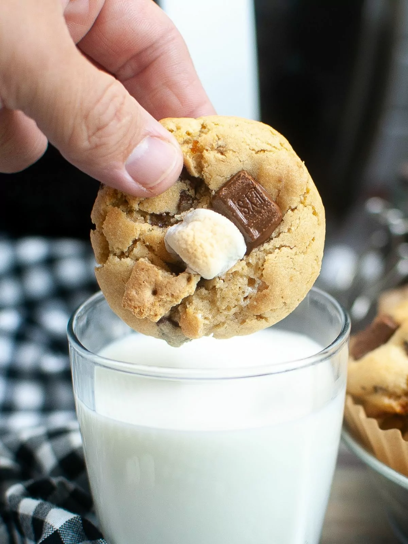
Which one is physically bigger: the chocolate chunk at (248,208), or the glass rim? glass rim
teleop here, will the cookie at (231,192) fit between the pads at 16 cm open? Answer yes or no. Yes.
would the chocolate chunk at (248,208) be more than 3 cm across
Answer yes or no. No.
Estimate the marshmallow piece at (205,242)'s real width, not how big it looks in the image. (in cm) 1.8
